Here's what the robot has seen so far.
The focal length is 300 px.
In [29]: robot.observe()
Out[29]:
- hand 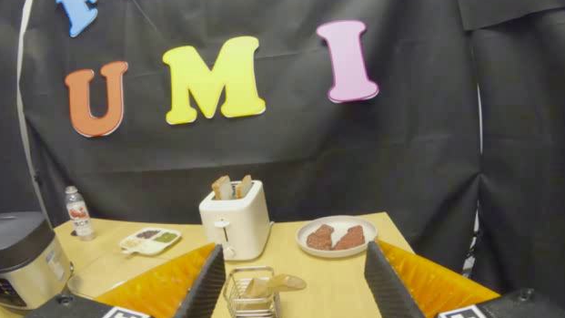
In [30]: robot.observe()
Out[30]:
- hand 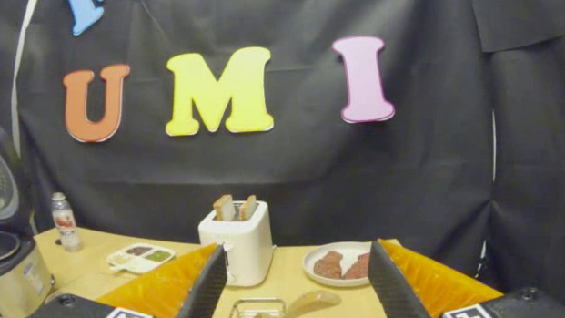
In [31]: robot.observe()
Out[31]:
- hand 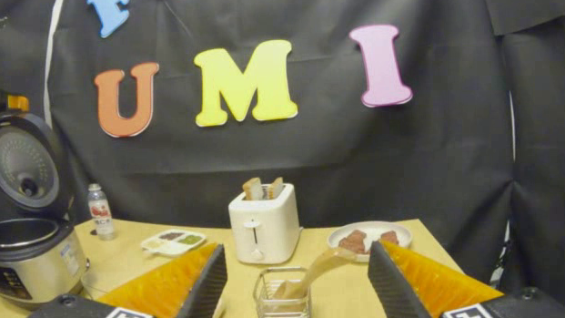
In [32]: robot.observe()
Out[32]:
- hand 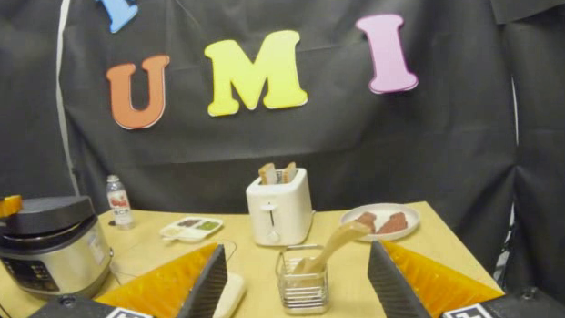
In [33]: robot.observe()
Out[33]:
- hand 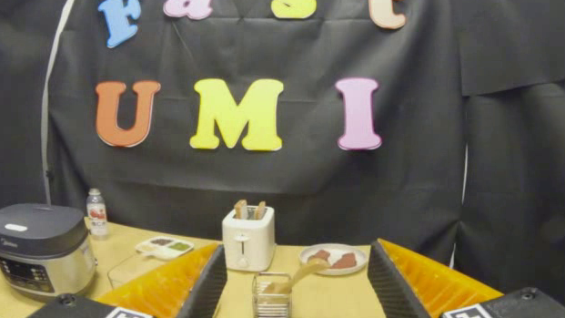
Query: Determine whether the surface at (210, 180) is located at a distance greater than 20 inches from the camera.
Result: Yes.
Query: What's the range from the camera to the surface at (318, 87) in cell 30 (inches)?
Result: Around 34.4 inches.
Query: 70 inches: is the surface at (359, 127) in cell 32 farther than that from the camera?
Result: No.
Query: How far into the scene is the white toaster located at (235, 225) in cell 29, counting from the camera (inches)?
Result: Estimated at 25.2 inches.
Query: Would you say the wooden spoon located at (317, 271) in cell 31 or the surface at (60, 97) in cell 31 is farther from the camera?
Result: The more distant is the surface at (60, 97) in cell 31.
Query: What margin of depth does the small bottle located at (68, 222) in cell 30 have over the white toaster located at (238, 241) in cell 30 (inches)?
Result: 4.2 inches, approximately.
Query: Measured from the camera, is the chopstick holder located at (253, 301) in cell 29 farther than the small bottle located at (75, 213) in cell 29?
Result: No.
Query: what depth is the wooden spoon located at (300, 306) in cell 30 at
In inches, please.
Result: It's 11.3 inches away.
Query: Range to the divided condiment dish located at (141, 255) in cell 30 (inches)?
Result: It's roughly 27.8 inches from the lens.
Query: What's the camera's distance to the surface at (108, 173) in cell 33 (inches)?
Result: Roughly 43.8 inches from the viewpoint.
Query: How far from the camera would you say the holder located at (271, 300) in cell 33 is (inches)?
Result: Estimated at 20.1 inches.
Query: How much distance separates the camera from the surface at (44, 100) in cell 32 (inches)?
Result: Close to 38.3 inches.
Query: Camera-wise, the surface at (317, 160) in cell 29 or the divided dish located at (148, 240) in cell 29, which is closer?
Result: The divided dish located at (148, 240) in cell 29 is nearer.
